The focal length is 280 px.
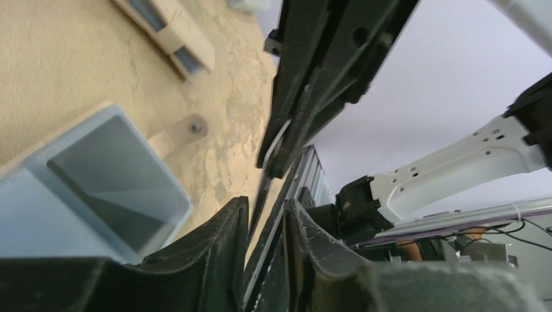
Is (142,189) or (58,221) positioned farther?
(142,189)

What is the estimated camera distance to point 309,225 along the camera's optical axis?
10.1cm

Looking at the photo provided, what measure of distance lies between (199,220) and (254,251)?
10.3 centimetres

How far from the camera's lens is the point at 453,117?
24.99 inches

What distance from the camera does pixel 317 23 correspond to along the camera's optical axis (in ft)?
0.444

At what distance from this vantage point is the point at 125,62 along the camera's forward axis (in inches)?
9.22

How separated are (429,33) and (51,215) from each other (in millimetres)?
682

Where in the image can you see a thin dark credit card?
[259, 209]

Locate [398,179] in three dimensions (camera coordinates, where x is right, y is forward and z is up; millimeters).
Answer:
(175, 412, -33)

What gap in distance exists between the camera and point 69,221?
14.6 cm

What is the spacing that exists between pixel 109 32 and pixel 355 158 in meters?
0.620

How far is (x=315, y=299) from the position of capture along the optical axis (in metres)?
0.049

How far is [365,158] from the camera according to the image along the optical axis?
73.0 centimetres

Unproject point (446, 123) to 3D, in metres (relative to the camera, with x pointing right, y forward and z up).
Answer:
(0.386, 0.643, 0.079)

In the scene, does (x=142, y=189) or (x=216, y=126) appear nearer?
(x=142, y=189)

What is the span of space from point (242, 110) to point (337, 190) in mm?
458

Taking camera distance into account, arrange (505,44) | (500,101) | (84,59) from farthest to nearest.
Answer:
(500,101) → (505,44) → (84,59)

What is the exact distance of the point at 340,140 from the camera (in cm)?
72.7
